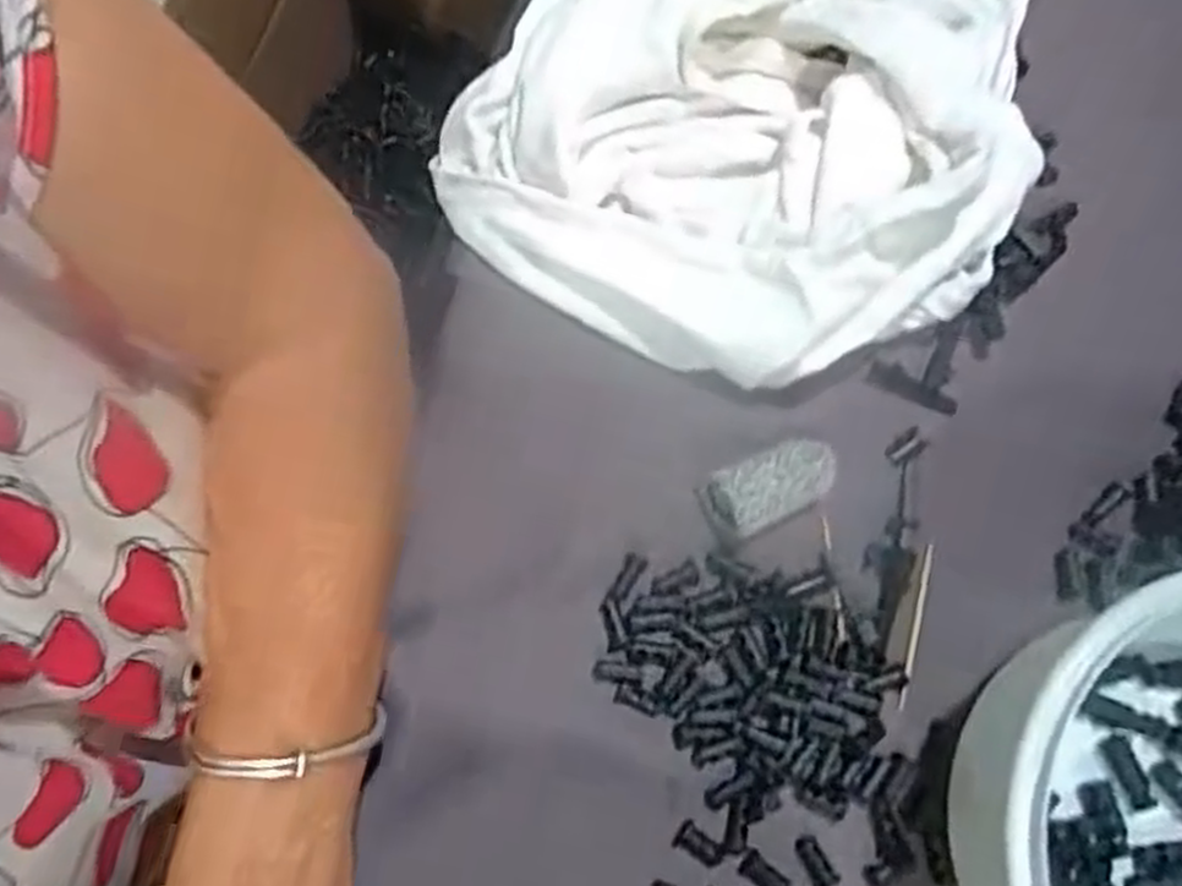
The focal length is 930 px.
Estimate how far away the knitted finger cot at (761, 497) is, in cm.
32.8
